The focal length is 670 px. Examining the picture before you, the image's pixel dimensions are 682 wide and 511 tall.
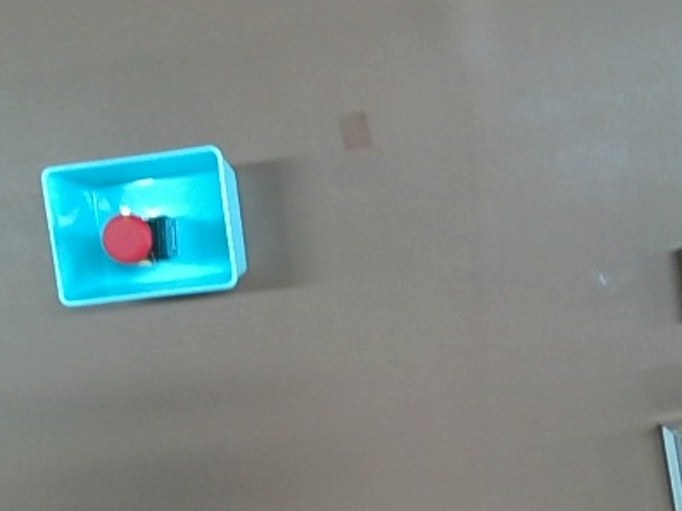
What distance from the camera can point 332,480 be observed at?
58.3 centimetres

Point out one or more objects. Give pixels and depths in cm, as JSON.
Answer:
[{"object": "red button", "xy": [128, 239], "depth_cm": 50.9}, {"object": "cyan box", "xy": [202, 208], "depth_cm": 58.5}]

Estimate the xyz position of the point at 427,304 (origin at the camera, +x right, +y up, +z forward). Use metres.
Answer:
(0.074, -0.043, 0.574)

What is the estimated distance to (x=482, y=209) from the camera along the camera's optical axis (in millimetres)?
569

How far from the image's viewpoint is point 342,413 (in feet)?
1.91

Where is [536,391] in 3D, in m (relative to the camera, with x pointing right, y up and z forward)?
(0.168, -0.117, 0.569)

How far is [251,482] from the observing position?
1.930 ft

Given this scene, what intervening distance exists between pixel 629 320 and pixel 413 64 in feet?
0.93

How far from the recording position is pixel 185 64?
1.917 feet

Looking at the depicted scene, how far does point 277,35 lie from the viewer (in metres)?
0.58

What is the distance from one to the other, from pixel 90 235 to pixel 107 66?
14.7cm

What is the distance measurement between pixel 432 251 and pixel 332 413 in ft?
0.55

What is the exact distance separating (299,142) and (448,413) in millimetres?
266

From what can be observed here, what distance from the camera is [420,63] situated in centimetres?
57.0

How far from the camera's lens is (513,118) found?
1.855 ft
